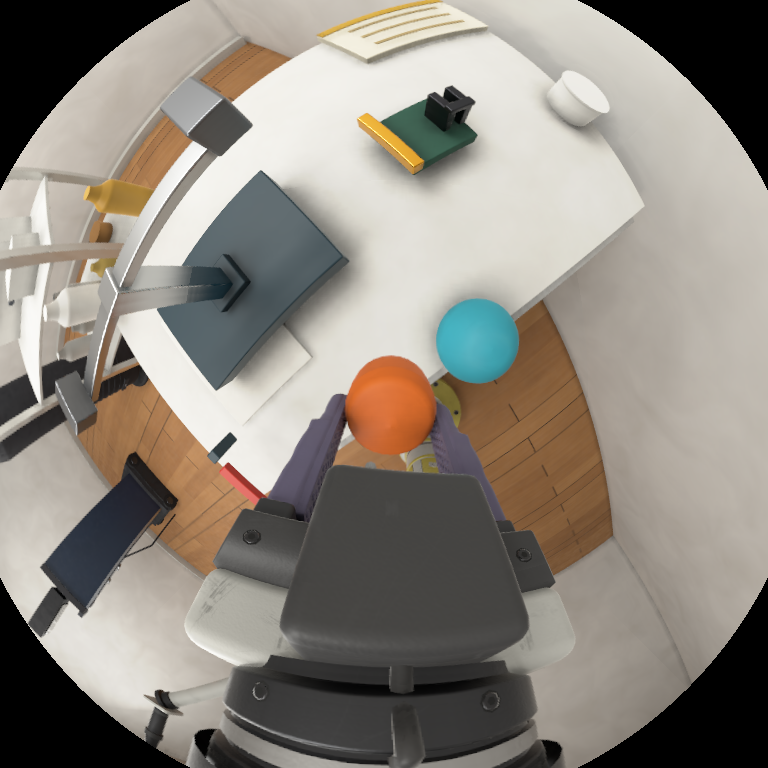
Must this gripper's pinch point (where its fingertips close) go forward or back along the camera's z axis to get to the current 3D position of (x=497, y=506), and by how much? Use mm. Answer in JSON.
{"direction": "back", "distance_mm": 88}

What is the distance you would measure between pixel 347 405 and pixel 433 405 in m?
0.047

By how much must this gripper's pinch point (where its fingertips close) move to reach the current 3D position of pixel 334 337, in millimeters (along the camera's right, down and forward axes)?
(-68, -78, 162)

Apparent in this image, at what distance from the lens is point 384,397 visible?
0.433 feet

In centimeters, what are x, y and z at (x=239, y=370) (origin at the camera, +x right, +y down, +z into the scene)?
(-20.2, -1.9, 32.4)

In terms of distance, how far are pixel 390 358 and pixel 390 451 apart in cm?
5.6

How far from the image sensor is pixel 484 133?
0.718ft

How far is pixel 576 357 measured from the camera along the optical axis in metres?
1.076

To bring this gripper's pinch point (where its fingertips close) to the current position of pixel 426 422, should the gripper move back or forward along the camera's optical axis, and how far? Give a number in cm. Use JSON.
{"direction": "back", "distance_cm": 3.0}

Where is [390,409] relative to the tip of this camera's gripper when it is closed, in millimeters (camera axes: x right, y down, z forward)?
(0, -4, -35)

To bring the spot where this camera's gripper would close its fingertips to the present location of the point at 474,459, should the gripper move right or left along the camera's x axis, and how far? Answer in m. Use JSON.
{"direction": "right", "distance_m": 0.037}

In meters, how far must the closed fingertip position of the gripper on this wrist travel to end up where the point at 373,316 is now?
0.183

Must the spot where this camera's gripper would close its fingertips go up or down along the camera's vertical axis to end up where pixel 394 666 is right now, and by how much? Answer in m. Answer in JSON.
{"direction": "down", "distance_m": 0.021}

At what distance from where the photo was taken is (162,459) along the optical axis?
153.2 centimetres

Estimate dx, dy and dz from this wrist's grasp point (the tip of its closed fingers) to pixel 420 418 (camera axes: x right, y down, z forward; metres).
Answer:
(0.016, 0.001, -0.032)

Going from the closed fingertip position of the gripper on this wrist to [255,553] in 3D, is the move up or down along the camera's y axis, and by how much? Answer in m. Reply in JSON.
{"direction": "down", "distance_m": 0.021}

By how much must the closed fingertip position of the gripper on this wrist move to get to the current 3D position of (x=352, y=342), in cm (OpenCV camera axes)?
(-4.4, -7.1, 16.4)

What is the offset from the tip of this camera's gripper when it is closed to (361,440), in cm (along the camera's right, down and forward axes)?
(-1.6, 1.4, -2.4)

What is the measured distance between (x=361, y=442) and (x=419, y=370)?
55 millimetres

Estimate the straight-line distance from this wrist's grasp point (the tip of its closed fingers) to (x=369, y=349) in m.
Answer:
0.179
